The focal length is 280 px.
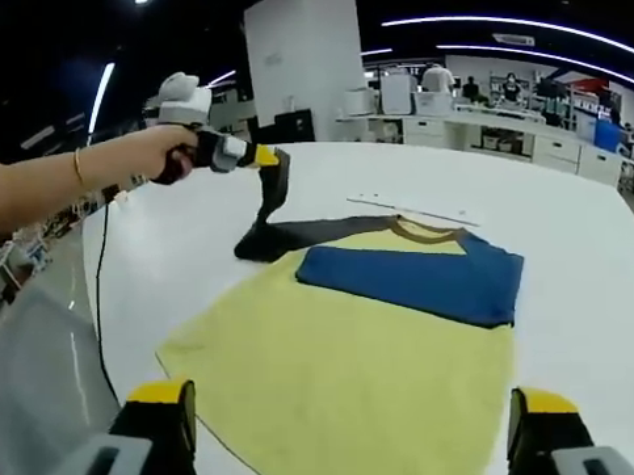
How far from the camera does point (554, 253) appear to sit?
12.77 inches

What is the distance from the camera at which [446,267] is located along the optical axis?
345mm

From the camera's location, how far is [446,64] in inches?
185.15

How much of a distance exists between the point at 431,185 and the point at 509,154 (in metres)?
4.012

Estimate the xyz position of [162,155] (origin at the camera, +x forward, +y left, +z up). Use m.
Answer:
(0.283, 0.186, 0.100)

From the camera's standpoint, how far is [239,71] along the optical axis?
3031 mm

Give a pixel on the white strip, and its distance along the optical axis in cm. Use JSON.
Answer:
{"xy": [412, 210], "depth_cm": 52.4}

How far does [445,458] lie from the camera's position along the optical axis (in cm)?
14.3

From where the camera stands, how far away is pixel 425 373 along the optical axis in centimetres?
21.9

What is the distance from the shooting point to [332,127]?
2862mm

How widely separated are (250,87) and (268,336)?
11.515 ft

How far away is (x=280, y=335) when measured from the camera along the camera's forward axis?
0.298 m

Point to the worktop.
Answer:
(599, 302)

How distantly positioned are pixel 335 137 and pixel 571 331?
2.961 m

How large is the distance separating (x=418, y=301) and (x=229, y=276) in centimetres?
28.9

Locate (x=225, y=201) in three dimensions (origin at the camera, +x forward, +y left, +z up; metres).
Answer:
(0.774, 0.269, 0.107)

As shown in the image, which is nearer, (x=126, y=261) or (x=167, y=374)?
(x=167, y=374)

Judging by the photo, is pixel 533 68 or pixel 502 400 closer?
pixel 502 400

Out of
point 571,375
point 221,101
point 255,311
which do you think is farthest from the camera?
point 221,101
